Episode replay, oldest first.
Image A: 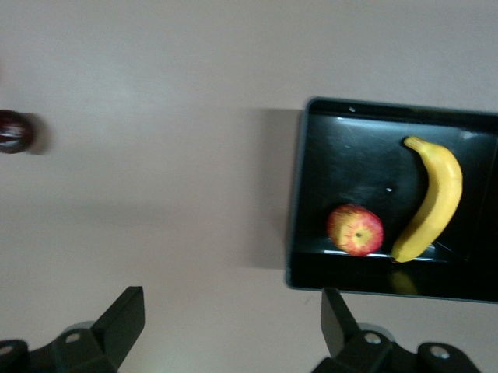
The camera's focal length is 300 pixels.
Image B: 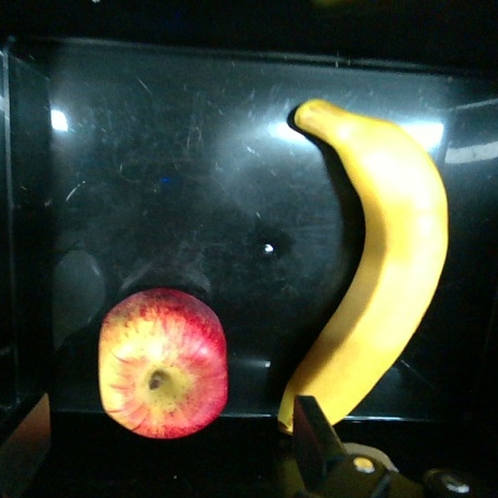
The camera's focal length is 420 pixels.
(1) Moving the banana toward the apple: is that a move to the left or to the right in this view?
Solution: left
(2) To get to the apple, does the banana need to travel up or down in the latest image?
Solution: down
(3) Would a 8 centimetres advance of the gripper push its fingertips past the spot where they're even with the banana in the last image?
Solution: yes
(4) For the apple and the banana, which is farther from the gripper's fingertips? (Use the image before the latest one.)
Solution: the banana
